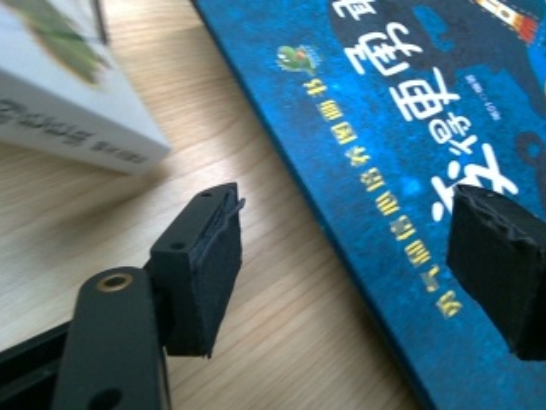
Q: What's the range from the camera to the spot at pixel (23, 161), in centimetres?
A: 12.9 centimetres
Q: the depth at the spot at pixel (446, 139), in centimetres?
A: 14.8 centimetres
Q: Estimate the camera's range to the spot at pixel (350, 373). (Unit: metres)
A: 0.128 metres
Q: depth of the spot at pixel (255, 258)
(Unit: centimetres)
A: 13.4 centimetres
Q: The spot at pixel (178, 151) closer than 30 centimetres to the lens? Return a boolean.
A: true
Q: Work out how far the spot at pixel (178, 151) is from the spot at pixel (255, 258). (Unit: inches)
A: 1.9 inches
